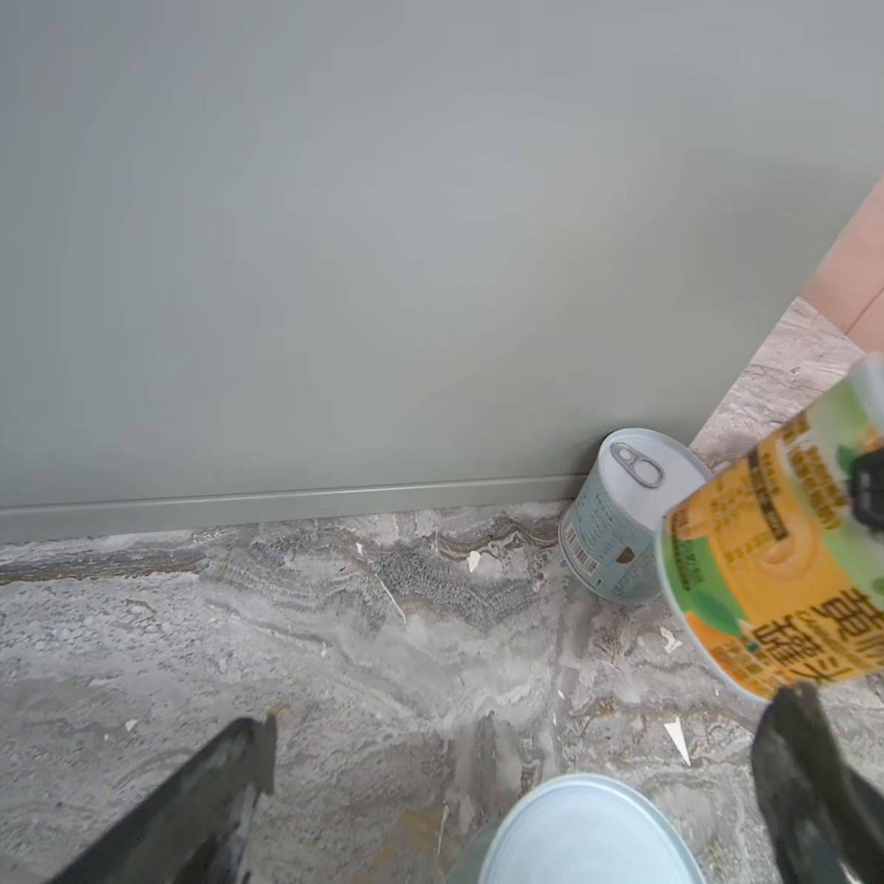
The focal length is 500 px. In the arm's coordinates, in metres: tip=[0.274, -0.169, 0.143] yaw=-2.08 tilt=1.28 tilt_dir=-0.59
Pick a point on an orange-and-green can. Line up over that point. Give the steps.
Orange-and-green can: at (801, 583)
Where the gripper would land: (409, 873)
Error right in the image ~ 0.086 m
Error up in the image ~ 0.042 m
Image right, in the arm's axes = (cos(yaw), sin(yaw)) = (cos(-2.08), sin(-2.08)) = (-0.487, -0.873)
Image up, in the arm's axes = (-sin(yaw), cos(yaw)) = (0.873, -0.487)
Move = error right * image right + error up * image up = 0.086 * (-0.487, -0.873) + 0.042 * (0.873, -0.487) = (-0.005, -0.096) m
Target = tip + move = (0.274, -0.169) + (-0.005, -0.096) = (0.269, -0.265) m
Distance to move = sqrt((-0.005)**2 + (-0.096)**2) = 0.096 m
Lined up before moving (within 0.02 m)? 0.096 >= 0.02, so no
